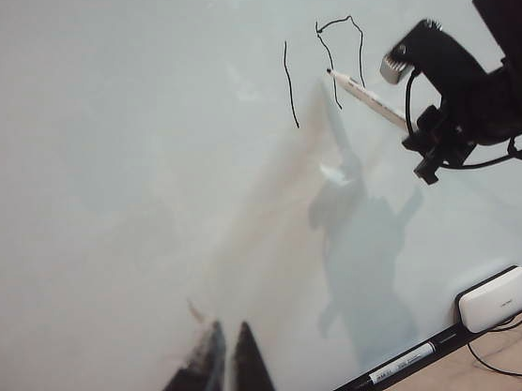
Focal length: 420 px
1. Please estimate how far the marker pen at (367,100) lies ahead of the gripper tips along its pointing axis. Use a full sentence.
The remaining forward travel before the fingers are even with the marker pen at (367,100) is 401 millimeters.
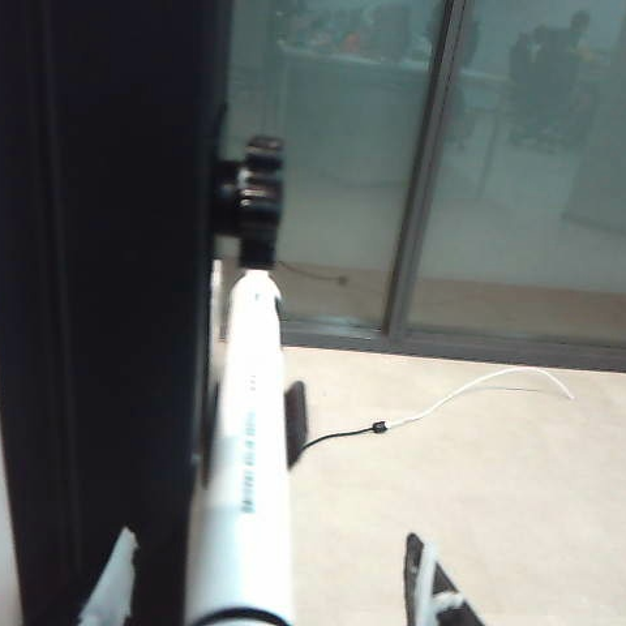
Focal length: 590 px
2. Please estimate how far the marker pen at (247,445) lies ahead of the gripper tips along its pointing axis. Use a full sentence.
The remaining forward travel before the fingers are even with the marker pen at (247,445) is 16 millimeters.
